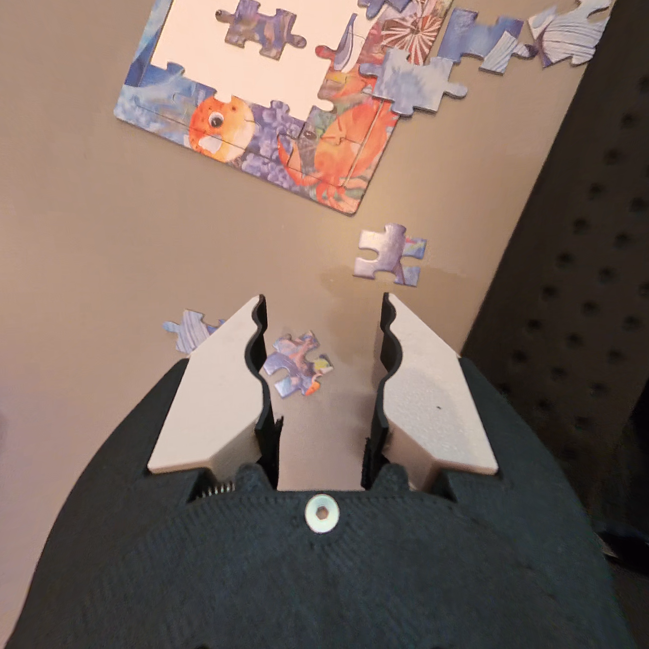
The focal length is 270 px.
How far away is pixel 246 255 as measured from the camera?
0.691 ft

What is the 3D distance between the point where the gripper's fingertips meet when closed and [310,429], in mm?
110

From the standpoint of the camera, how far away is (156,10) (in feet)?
0.707

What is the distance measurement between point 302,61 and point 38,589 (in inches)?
11.32

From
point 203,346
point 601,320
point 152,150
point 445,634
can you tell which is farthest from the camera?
point 152,150

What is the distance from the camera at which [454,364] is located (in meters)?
0.088

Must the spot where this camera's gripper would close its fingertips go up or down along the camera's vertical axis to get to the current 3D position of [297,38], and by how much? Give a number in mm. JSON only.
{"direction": "up", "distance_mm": 195}

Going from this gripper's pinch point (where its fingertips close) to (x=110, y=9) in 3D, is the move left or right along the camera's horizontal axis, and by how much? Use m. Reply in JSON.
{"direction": "left", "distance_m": 0.174}

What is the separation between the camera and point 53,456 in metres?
0.236

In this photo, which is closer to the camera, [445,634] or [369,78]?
[445,634]

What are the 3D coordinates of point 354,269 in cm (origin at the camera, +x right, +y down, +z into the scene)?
(2.2, -4.1, 20.0)

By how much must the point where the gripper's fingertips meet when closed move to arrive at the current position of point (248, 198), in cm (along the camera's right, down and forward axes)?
(-5.9, -8.1, 5.8)

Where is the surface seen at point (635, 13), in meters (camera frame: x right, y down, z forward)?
(0.184, -0.184, 0.161)

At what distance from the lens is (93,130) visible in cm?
22.6

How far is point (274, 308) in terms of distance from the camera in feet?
0.684

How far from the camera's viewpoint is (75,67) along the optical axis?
0.742 ft

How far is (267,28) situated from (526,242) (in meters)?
0.243

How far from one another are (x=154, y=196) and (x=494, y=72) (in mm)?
264

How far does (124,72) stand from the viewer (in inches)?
8.69

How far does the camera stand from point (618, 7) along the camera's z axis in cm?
17.0

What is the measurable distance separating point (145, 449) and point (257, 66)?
0.267 m

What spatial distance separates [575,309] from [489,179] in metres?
0.100

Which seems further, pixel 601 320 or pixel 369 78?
pixel 369 78

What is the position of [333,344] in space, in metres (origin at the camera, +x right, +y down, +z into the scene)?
(0.007, 0.015, 0.203)

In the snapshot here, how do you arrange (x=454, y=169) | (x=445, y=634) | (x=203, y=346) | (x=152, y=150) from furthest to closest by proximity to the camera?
(x=152, y=150) → (x=454, y=169) → (x=203, y=346) → (x=445, y=634)

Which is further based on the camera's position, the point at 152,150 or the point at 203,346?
the point at 152,150

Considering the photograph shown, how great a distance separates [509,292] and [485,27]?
180 mm
